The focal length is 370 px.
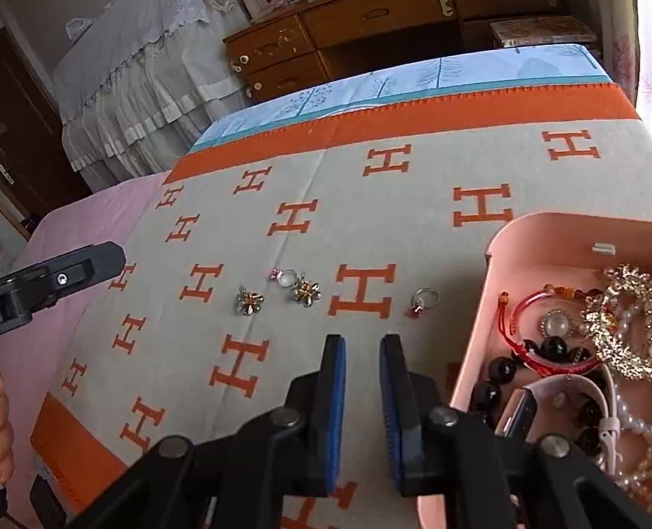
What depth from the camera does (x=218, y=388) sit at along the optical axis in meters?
0.26

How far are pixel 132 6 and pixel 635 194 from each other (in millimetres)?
1916

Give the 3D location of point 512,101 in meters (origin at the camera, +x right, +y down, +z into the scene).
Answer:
(0.194, -0.171, 0.321)

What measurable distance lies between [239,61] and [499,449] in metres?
1.46

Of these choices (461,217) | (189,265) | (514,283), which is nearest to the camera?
(514,283)

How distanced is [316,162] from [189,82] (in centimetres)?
118.4

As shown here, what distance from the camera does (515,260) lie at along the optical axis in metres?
0.19

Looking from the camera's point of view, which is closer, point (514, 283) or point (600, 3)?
point (514, 283)

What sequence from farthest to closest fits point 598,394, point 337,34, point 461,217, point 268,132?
point 337,34 > point 268,132 > point 461,217 > point 598,394

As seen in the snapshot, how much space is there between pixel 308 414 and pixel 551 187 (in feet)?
0.82

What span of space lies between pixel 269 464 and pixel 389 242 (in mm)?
225

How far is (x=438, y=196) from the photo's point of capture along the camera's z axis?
28.2 centimetres

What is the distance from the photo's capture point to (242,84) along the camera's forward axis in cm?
137.5

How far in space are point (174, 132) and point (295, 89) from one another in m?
0.62

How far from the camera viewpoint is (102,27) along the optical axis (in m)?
1.35

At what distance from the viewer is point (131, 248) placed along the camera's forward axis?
1.551ft

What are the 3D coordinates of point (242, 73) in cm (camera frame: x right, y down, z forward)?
(-34.1, -73.6, 126.5)

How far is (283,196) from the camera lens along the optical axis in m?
0.38

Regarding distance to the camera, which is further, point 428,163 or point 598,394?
point 428,163

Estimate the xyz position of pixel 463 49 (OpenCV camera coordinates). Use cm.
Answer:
(42.5, -68.6, 96.2)

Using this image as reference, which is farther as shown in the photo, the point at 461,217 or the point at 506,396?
the point at 461,217

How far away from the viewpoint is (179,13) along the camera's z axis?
1.13 meters

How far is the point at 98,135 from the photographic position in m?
1.68
